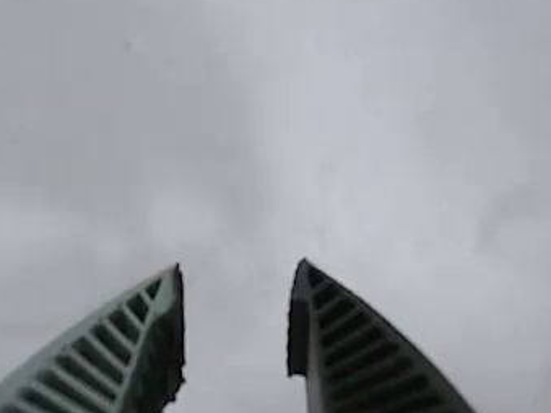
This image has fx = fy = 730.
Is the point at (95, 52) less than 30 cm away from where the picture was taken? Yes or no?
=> yes
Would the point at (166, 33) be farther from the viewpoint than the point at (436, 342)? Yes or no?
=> no
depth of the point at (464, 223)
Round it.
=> approximately 14 cm
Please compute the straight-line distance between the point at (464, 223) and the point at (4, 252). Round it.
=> approximately 9 cm
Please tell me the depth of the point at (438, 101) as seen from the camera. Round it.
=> approximately 14 cm
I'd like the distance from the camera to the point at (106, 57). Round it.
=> approximately 13 cm
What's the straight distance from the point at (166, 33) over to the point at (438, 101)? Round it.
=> approximately 5 cm
